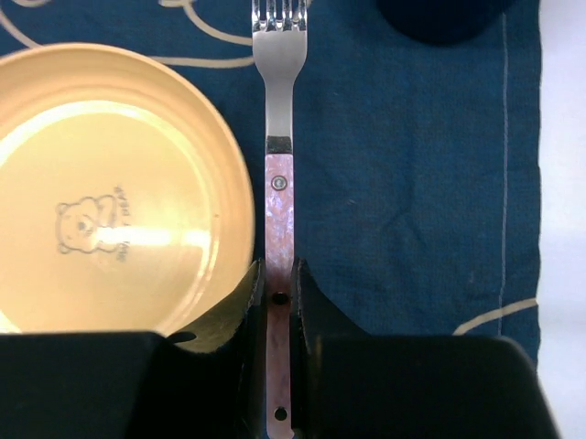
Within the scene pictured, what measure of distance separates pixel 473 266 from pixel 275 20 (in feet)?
0.53

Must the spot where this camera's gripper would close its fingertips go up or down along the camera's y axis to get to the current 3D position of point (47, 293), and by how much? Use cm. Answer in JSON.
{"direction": "down", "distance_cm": 2.1}

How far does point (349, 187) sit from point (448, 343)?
0.17 metres

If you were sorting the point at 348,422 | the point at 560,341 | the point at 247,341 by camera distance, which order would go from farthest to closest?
the point at 560,341
the point at 247,341
the point at 348,422

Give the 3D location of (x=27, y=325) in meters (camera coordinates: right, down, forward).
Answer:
(-0.151, 0.058, 0.202)

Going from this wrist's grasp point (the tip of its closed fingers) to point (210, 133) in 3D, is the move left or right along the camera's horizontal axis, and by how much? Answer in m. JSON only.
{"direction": "left", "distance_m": 0.043}

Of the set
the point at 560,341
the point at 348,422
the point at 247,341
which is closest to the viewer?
the point at 348,422

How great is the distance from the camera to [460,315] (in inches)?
7.72

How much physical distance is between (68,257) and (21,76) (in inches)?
4.19

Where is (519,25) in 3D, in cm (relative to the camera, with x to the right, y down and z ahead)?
(13.1, -11.5, 20.8)

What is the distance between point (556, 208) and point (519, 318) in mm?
65

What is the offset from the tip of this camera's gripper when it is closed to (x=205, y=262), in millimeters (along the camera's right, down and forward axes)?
(-44, 3, 50)

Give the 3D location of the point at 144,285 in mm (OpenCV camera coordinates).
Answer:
(-84, 36, 201)

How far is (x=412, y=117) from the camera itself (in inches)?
8.13

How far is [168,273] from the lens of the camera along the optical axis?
20.1 cm

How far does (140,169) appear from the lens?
208 millimetres

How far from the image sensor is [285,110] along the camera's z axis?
14.9cm

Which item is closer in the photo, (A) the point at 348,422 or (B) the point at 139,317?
(A) the point at 348,422

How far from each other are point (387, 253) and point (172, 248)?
0.394ft

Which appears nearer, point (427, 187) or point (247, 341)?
point (247, 341)

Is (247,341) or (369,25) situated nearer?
(247,341)

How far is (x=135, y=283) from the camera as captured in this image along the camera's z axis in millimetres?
202

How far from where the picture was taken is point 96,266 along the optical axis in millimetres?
204

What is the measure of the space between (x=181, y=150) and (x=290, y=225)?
0.10 m

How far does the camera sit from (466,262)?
199mm

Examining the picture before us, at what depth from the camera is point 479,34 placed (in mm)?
208

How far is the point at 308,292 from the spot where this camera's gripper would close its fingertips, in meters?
0.04
